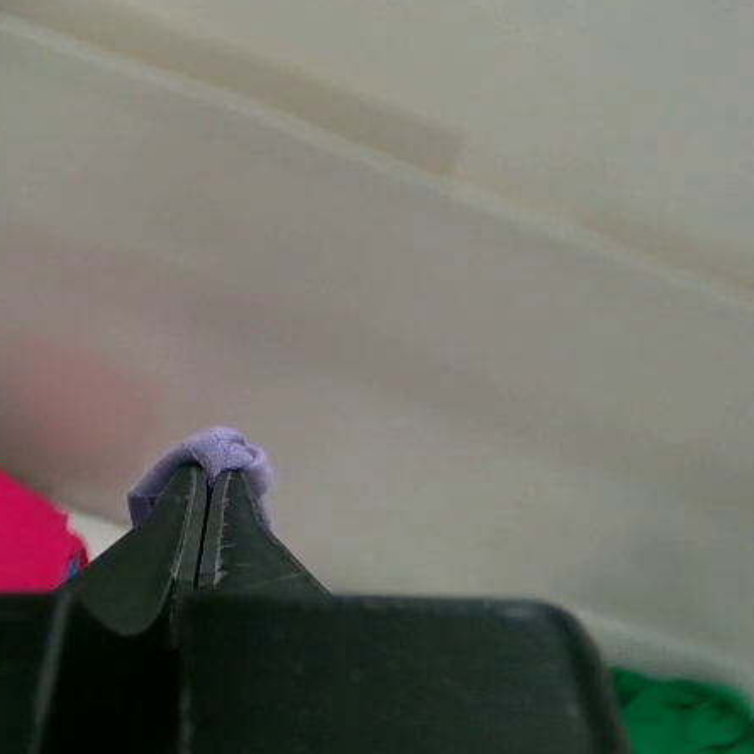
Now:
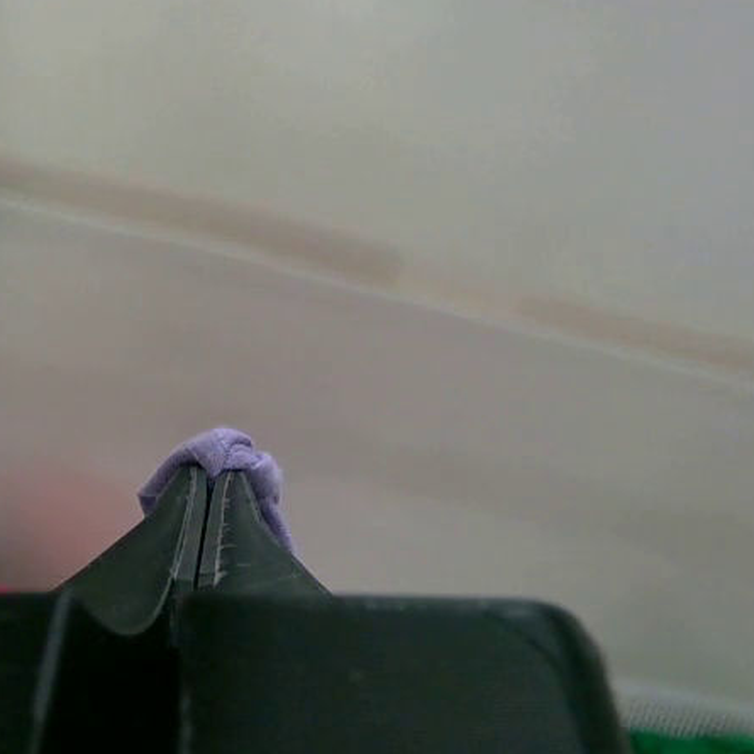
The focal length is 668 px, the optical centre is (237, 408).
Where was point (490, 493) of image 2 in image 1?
[515, 422]
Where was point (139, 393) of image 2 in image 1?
[148, 273]
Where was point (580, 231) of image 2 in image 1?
[677, 135]
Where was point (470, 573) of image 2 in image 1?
[478, 500]
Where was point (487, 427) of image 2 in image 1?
[525, 351]
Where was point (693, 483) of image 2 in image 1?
[736, 435]
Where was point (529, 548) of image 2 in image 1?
[545, 482]
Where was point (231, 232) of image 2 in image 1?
[269, 94]
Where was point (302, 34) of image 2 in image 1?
out of view
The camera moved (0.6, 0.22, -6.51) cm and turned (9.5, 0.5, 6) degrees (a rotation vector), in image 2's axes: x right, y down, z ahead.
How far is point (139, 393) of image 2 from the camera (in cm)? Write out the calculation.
Same point in image 1: (148, 273)
Lens distortion: small
With the camera's turn undone = (148, 273) rotated by (-9.5, -0.5, -6) degrees = (136, 395)
Disparity in x = 136 - 139 = -3 px, too small to triangulate
Estimated depth ≈ 78.7 cm
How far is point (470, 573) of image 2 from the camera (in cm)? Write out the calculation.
Same point in image 1: (478, 500)
Lens distortion: small
With the camera's turn undone = (478, 500) rotated by (-9.5, -0.5, -6) degrees = (494, 589)
Disparity in x = 494 - 470 = 24 px
Pixels from centre = 494 - 237 = 257 px
Depth = (focal length * move right - pixels from centre * move ahead) / disparity = (668 * 0.6 - 257 * (-6.51)) / 24 = (400.8 - (-1673.07)) / 24 = 2073.87 / 24 = 86.4 cm
